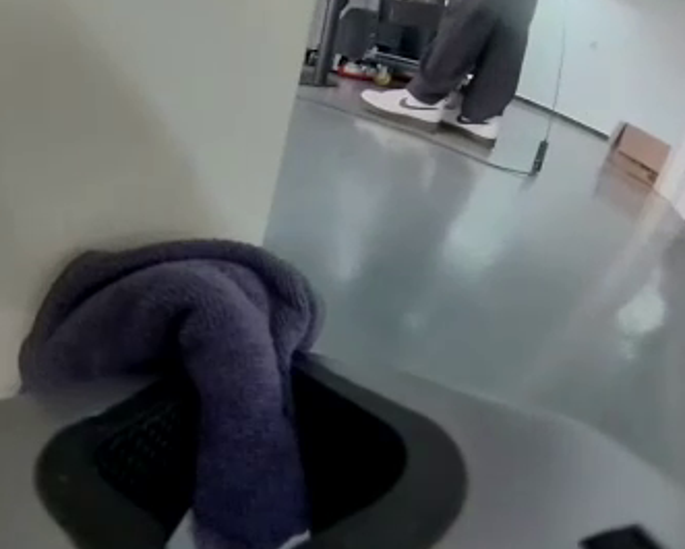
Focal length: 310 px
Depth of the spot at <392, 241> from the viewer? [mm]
483mm
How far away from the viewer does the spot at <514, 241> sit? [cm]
58.4cm
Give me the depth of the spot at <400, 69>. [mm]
1625mm
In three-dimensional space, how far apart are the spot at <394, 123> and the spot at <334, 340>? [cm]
94.9cm
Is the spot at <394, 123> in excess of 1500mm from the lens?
no
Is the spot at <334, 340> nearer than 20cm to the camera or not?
no
